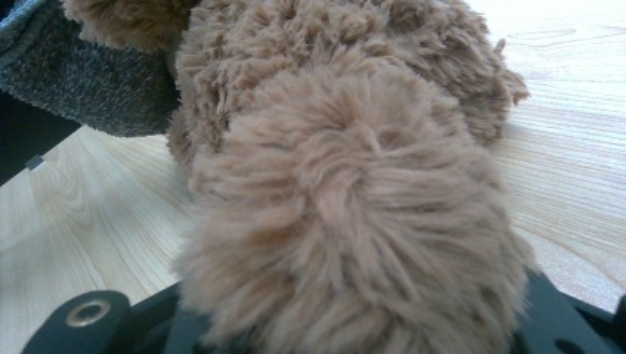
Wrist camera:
(1) I want the one farther from the camera, pixel (205, 263) or the cloth seen at (81, 74). Reply in plain English.
Solution: Of pixel (205, 263) and the cloth seen at (81, 74), the one with the larger depth is the cloth seen at (81, 74).
(2) Guess how far pixel (445, 148) is from the lens. Answer in millimetres. Reply in plain English.
Solution: Along the camera's viewing axis, pixel (445, 148) is 70 millimetres out.
(3) Depth of pixel (245, 292) from the viewer? Answer in millimetres. Reply in plain English.
Solution: Along the camera's viewing axis, pixel (245, 292) is 58 millimetres out.
(4) Need depth of pixel (566, 325) from the camera. Answer in millimetres. Reply in plain English.
Solution: From the viewpoint of this photo, pixel (566, 325) is 57 millimetres away.
